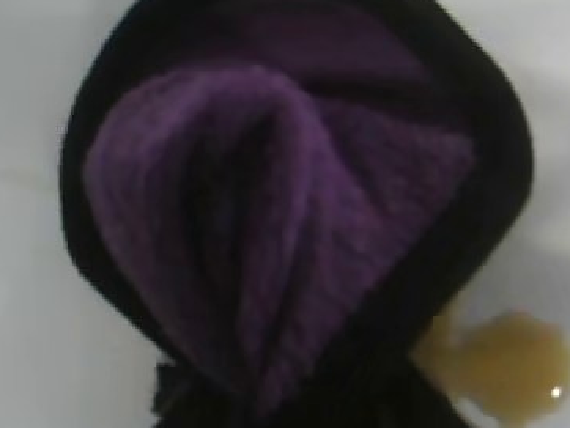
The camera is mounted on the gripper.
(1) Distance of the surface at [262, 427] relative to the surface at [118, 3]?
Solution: around 84 mm
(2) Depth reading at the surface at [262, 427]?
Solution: around 97 mm
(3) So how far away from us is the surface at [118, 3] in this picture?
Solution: around 145 mm
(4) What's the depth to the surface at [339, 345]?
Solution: around 101 mm
